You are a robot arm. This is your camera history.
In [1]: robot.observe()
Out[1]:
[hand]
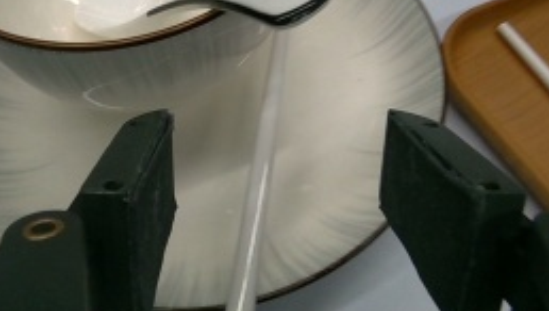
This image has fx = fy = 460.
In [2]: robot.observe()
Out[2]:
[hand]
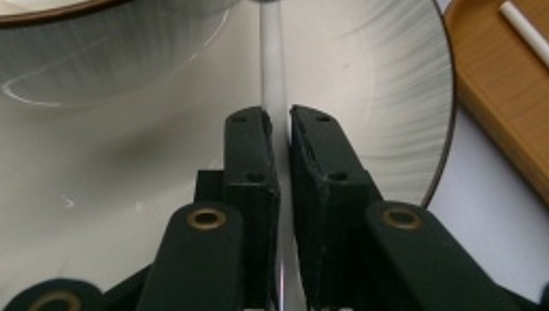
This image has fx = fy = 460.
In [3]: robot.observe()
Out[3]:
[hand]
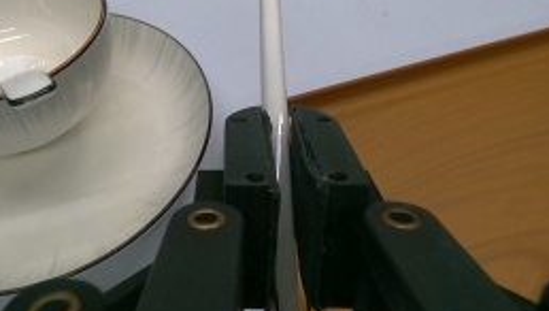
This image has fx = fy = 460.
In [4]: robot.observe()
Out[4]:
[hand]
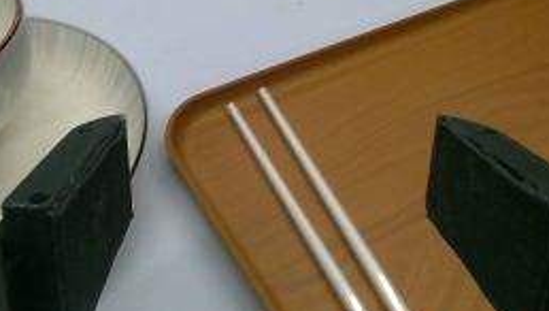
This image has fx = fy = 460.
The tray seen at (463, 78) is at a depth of 303 millimetres.
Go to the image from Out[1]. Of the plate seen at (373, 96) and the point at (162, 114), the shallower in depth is the point at (162, 114).
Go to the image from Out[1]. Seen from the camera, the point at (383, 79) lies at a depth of 181 millimetres.
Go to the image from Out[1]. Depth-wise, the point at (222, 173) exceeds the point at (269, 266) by 28 millimetres.
